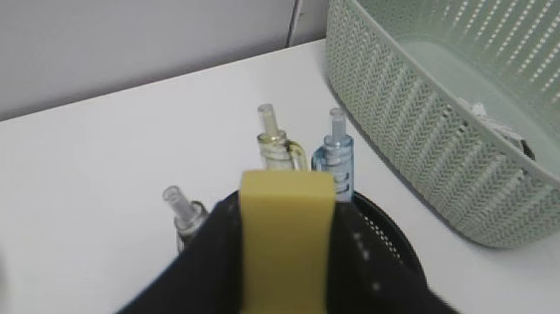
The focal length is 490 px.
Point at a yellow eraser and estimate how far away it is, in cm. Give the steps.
Location: (287, 241)
Edges: (243, 245), (328, 245)
Size in the image = 328 - 243 = 85 px
Physical size: about 1.8 cm
Depth = focal length * physical size / size in the image = 490 * 1.8 / 85 = 10.4 cm
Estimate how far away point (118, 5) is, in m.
0.297
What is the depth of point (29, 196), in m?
0.273
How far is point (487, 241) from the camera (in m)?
0.280
